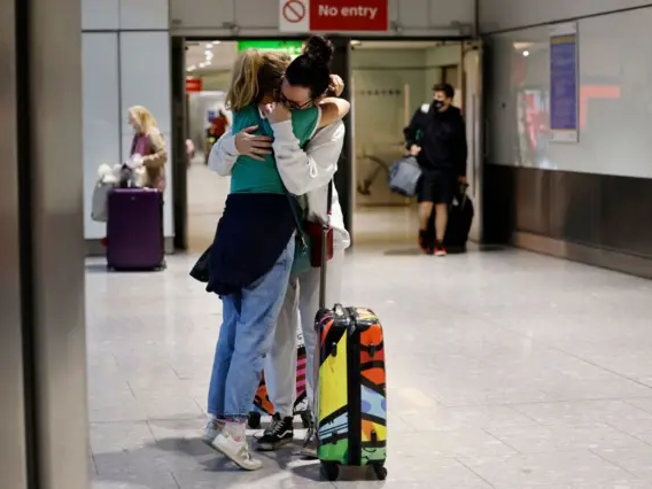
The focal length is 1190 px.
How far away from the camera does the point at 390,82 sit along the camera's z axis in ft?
70.4

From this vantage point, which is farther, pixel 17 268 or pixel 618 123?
pixel 618 123

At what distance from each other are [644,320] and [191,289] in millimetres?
4073

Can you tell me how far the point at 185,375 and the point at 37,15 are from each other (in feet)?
17.7

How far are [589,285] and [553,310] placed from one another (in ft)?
5.17

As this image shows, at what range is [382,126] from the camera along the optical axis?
2165 centimetres

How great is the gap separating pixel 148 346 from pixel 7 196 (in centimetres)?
644

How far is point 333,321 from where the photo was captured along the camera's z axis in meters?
4.55

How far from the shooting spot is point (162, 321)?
8.74 m

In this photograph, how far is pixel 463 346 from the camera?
758 cm

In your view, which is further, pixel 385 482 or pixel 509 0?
pixel 509 0

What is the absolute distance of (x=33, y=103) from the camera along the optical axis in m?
1.42

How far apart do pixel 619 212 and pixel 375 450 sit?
746 centimetres

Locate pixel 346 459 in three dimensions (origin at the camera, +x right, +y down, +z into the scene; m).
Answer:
(0.08, 0.82, 4.55)

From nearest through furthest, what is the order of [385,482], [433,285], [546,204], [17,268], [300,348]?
[17,268], [385,482], [300,348], [433,285], [546,204]

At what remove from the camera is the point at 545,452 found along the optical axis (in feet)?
16.1

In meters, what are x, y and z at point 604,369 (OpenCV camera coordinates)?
(1.59, 0.71, 6.78)

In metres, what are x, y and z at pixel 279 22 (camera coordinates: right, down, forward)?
(-0.55, -2.63, 14.07)

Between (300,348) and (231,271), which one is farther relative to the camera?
(300,348)

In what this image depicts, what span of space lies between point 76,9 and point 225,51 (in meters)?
25.8

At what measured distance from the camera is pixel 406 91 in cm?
2143

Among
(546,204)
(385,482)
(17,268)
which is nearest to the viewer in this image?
(17,268)

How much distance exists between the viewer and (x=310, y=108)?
15.1 feet
